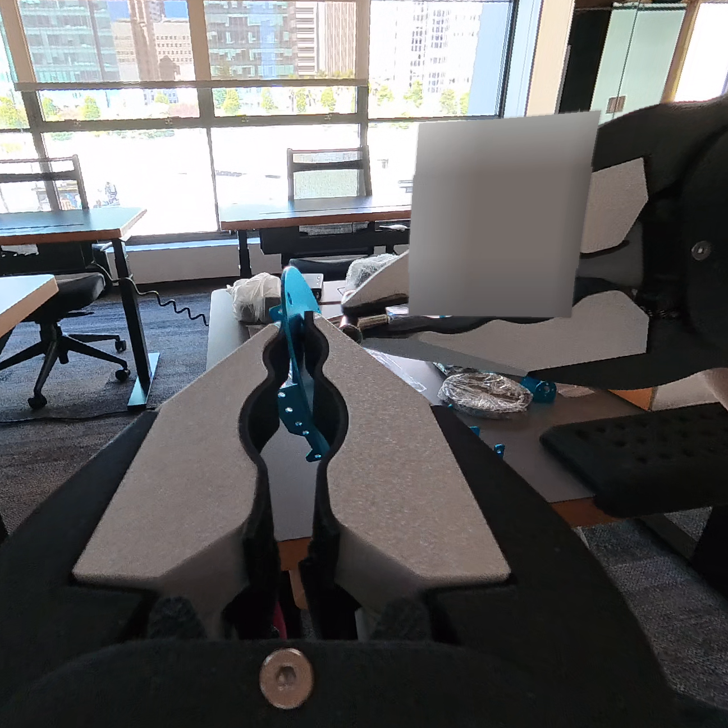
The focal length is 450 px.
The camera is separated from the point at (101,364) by 2.18 m.
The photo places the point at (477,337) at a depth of 0.16 m.
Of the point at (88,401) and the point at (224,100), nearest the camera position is the point at (88,401).
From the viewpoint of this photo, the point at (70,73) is 2.90 m away.
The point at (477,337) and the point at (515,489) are 0.09 m apart.
